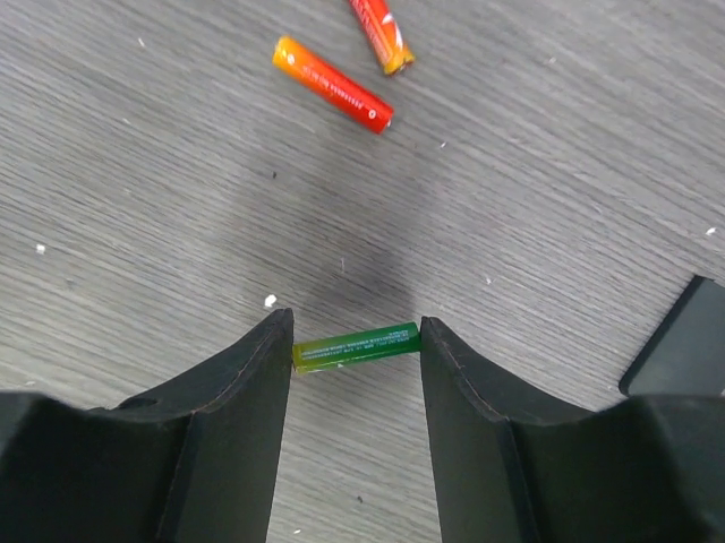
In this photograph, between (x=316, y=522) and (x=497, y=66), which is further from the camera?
(x=316, y=522)

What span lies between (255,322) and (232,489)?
0.278 ft

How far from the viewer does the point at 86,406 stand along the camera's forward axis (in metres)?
0.162

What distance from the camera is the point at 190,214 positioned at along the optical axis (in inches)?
6.06

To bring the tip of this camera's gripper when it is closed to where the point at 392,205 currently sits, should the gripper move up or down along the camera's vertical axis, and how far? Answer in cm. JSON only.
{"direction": "up", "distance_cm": 4.2}

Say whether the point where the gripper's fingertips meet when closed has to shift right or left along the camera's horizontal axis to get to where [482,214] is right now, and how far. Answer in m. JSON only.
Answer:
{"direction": "right", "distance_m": 0.046}

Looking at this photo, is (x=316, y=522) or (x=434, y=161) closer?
(x=434, y=161)

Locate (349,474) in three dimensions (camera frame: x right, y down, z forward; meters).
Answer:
(-0.006, 0.081, 0.176)

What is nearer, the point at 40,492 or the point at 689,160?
the point at 40,492

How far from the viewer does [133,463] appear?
5.0 cm

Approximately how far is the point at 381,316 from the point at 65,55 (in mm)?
137

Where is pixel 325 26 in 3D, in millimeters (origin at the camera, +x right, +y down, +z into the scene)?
(-13, -82, 147)

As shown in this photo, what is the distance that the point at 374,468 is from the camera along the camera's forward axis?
0.579ft

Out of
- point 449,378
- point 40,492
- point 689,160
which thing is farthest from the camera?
point 689,160

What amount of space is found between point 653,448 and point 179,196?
15.1 centimetres

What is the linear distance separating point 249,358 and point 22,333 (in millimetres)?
109

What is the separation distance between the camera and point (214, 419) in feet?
0.233

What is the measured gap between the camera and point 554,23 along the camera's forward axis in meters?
0.154

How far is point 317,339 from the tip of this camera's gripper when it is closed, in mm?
14

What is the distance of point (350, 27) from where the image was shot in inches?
5.83

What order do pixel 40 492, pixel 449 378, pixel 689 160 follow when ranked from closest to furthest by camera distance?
pixel 40 492 → pixel 449 378 → pixel 689 160

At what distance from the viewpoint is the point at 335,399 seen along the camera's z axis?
0.170 meters

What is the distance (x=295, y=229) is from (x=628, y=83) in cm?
13.2

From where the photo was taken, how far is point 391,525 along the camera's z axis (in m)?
0.181

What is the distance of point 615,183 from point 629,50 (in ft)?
0.155

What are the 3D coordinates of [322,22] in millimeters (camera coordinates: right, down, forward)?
(-14, -83, 147)

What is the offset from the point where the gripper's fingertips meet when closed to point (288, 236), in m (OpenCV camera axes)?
(-0.024, -0.030, 0.009)
